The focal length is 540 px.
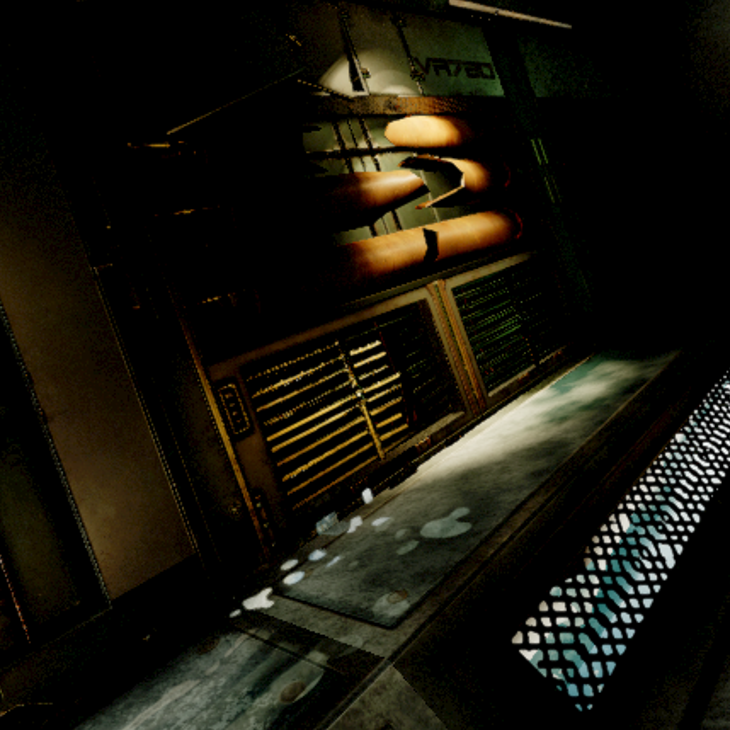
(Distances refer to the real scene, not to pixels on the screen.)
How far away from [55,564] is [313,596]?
0.84m

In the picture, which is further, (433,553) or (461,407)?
(461,407)

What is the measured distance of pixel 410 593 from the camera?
1.72 metres

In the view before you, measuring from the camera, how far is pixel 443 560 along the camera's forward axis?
6.04 ft

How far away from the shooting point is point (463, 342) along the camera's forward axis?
3.30 m

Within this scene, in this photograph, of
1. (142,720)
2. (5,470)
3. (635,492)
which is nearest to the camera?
(142,720)

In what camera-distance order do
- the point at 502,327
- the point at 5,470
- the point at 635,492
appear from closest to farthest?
1. the point at 5,470
2. the point at 635,492
3. the point at 502,327

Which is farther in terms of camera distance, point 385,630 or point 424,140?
point 424,140

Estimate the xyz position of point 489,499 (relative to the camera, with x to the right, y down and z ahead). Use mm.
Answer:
(481, 518, 2188)

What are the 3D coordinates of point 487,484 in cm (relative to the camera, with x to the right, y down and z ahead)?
(51, 49, 235)

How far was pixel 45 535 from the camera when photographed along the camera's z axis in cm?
172

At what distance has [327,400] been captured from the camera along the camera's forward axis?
276cm

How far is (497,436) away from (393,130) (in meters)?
1.87

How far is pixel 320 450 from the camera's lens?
269 cm

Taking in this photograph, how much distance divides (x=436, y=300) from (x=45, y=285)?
2.07 m

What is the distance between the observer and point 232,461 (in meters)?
2.21

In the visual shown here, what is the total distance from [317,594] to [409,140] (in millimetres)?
2594

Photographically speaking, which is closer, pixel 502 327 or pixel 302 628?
pixel 302 628

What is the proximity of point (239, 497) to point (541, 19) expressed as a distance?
4818 mm

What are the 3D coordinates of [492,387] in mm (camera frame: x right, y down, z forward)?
(789, 128, 3443)

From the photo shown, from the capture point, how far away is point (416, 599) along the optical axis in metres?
1.67

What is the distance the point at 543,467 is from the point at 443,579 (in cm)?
81

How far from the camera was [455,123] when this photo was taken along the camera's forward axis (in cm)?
361
